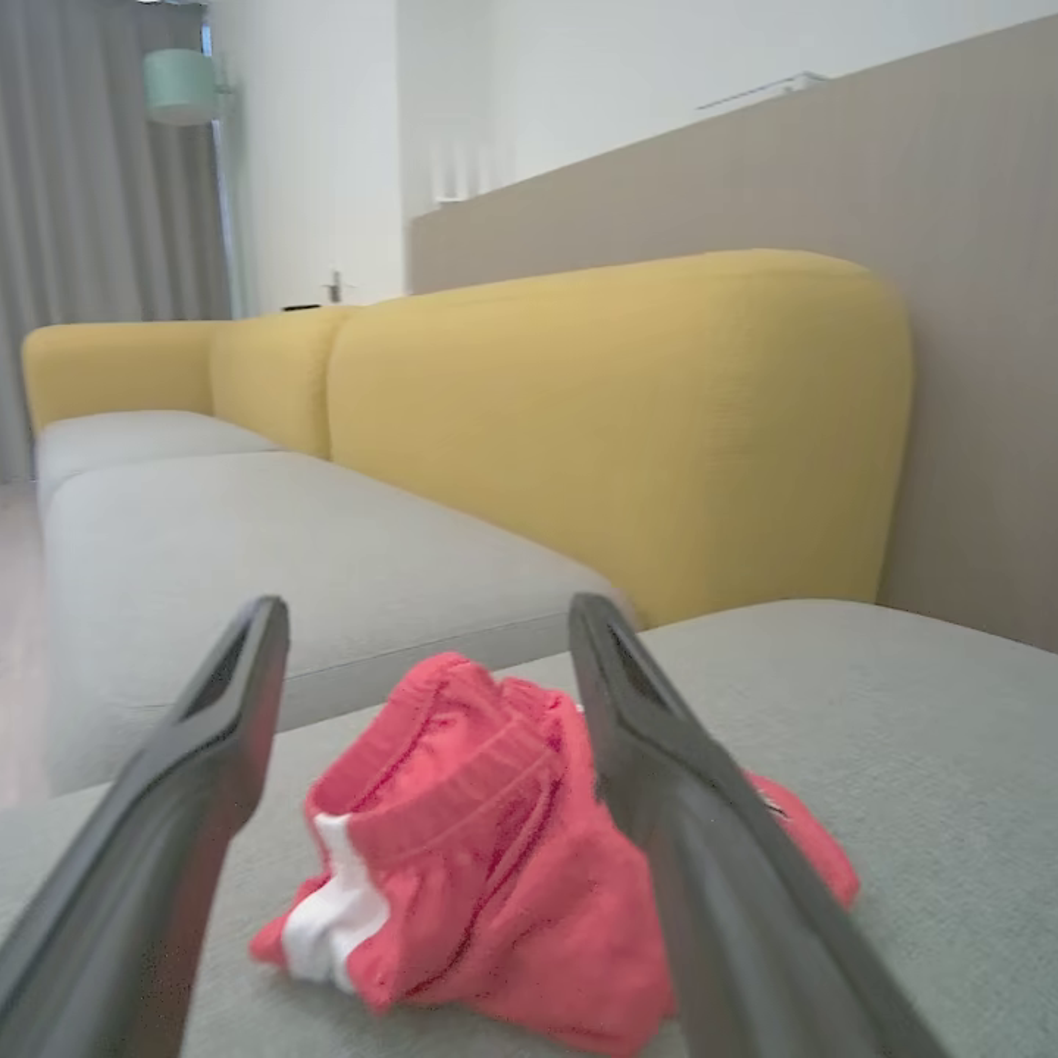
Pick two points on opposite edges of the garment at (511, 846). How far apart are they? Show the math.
Physical size ≈ 10.3 cm
Edges: (453, 1001), (568, 698)
Apparent size = √((568 − 453)² + (1001 − 698)²) = 324 px
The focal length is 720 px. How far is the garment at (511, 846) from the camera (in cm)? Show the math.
Depth = focal length × physical size ÷ apparent size = 720 × 10.3 ÷ 324 = 22.9 cm
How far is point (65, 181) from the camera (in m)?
2.998
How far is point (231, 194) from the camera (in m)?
3.152
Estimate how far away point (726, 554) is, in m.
0.736
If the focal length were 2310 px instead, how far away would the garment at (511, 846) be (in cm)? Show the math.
Depth = focal length × physical size ÷ apparent size = 2310 × 10.3 ÷ 324 = 73.4 cm
